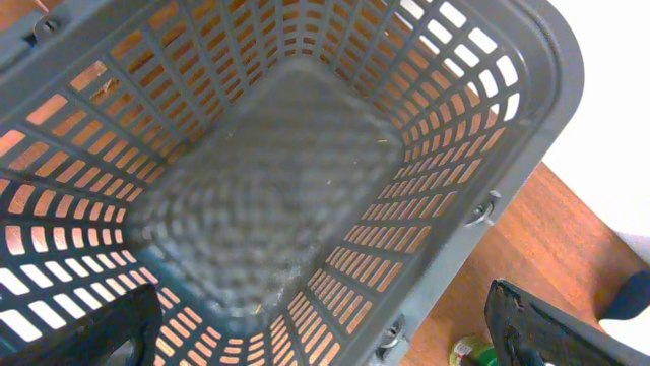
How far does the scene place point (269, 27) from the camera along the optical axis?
38.9 centimetres

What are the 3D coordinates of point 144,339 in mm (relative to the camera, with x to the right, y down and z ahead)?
(-49, 41, 87)

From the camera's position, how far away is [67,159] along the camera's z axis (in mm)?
277

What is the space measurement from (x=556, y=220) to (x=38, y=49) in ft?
2.192

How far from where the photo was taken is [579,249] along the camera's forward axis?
0.537m

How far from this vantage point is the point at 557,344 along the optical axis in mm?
65

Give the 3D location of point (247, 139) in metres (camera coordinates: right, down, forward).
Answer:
(-0.110, -0.062, 0.460)

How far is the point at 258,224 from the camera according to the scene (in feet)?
1.454

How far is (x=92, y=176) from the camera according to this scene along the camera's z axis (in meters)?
0.319

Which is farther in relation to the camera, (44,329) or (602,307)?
(602,307)

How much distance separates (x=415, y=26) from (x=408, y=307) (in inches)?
10.29

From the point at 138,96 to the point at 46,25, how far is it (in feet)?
0.308

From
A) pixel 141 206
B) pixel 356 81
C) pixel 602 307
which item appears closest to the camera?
pixel 141 206

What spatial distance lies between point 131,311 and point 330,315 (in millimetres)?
210

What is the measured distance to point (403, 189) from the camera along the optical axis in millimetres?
385

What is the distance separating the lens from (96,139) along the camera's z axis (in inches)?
11.40

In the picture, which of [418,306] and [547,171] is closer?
[418,306]

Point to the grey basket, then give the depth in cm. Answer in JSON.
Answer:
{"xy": [528, 61], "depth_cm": 26.0}
